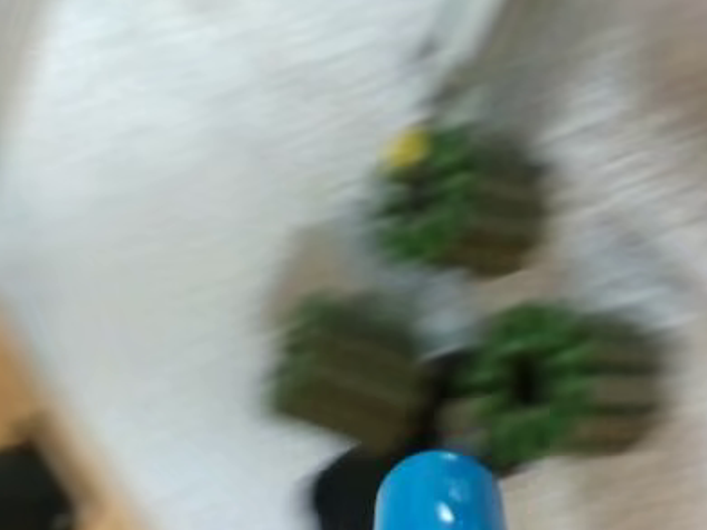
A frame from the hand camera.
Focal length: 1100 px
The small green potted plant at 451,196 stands 1.5 in high.
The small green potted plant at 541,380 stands 1.6 in high.
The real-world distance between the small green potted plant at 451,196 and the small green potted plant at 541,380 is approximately 2.4 in.
